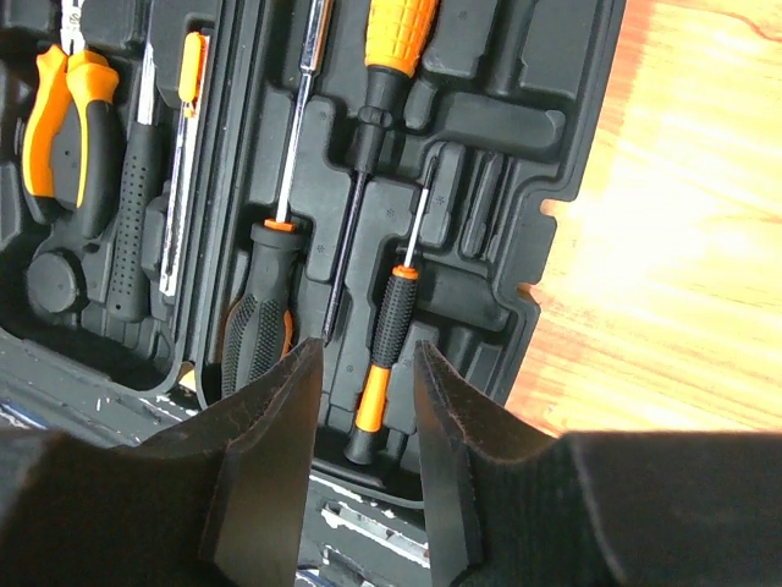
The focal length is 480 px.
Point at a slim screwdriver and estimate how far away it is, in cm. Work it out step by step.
Location: (392, 327)
Edge pixels: (358, 464), (435, 157)
Size in pixels = √((435 − 358)² + (464 − 157)²) = 317 px
Actual size ≈ 14.2 cm
Distance = focal length × actual size ÷ size in pixels = 480 × 14.2 ÷ 317 = 21.5 cm
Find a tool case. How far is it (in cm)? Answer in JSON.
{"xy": [508, 86], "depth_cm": 18.5}
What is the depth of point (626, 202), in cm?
19.8
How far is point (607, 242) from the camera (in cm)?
20.3
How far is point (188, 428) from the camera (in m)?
0.081
